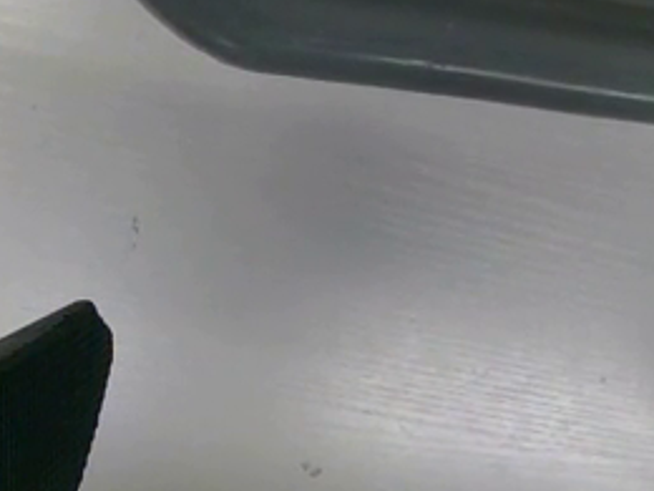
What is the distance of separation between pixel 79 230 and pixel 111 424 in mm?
75

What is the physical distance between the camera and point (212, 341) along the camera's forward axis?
1.216ft

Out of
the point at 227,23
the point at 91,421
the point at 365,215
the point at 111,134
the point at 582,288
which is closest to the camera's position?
the point at 91,421

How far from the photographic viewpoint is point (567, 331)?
400 mm

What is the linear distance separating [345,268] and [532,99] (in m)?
0.165

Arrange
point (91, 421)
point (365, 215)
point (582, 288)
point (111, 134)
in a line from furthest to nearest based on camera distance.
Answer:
point (582, 288) > point (365, 215) > point (111, 134) > point (91, 421)

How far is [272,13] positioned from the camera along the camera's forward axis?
0.198m

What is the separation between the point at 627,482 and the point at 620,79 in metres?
0.266

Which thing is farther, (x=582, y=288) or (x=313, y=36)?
(x=582, y=288)

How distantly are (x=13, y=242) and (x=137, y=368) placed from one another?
0.207 feet

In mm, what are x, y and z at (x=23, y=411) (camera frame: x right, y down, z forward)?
(-36, 20, 123)

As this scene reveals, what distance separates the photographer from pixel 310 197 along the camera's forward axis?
1.185 feet

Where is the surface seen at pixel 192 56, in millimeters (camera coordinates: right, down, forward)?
(-45, -64, 338)

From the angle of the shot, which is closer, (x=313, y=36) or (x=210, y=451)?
(x=313, y=36)

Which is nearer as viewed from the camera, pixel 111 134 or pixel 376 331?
pixel 111 134

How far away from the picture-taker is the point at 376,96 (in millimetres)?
354

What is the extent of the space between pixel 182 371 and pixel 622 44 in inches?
8.50

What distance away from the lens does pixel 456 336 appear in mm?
391

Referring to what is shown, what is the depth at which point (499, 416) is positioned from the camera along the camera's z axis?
1.334 ft

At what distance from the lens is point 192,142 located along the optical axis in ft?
1.137

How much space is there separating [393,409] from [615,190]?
0.124 m

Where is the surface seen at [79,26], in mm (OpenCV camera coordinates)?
(-80, -71, 328)

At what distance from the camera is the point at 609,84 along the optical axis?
217 mm
